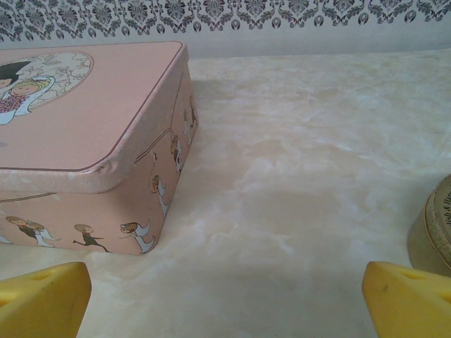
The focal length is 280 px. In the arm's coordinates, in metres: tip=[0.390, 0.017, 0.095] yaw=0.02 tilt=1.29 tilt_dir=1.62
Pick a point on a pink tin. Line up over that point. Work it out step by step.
Pink tin: at (99, 119)
Where the gripper would land: below the picture
Offset right in the picture ≈ -0.080 m
Offset up in the picture ≈ 0.104 m
Picture right, in the arm's axes = (cos(yaw), sin(yaw)) = (cos(0.02), sin(0.02)) = (1.000, 0.020)
Picture up, in the arm's axes = (-sin(yaw), cos(yaw)) = (-0.020, 1.000)
Move = offset right * picture right + offset up * picture up = -0.080 * (1.000, 0.020) + 0.104 * (-0.020, 1.000) = (-0.082, 0.102) m
Goal = tip + move = (0.390, 0.017) + (-0.082, 0.102) = (0.308, 0.119) m
Distance to move = sqrt((-0.082)^2 + 0.102^2) = 0.131 m
Lined up before moving (within 0.02 m)? 0.131 >= 0.02, so no
